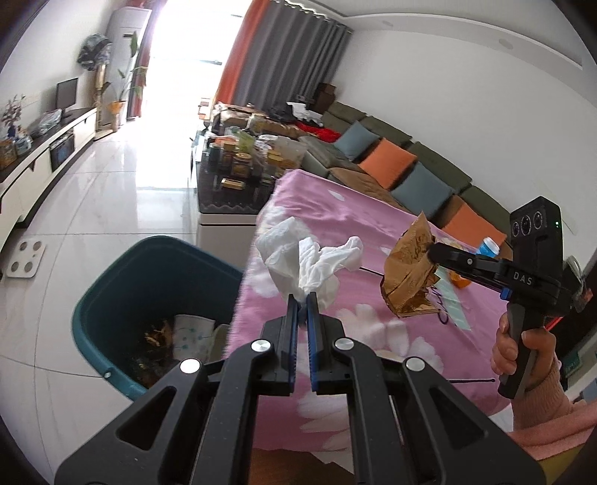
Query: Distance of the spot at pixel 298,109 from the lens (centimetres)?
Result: Roughly 266.9 centimetres.
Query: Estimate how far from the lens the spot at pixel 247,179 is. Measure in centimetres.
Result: Roughly 104.1 centimetres.
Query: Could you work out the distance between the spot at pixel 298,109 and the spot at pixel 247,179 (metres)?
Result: Roughly 2.174 metres.
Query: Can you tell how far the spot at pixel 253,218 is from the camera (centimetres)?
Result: Roughly 86.3 centimetres.
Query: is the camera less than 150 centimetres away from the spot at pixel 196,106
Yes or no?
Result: No.
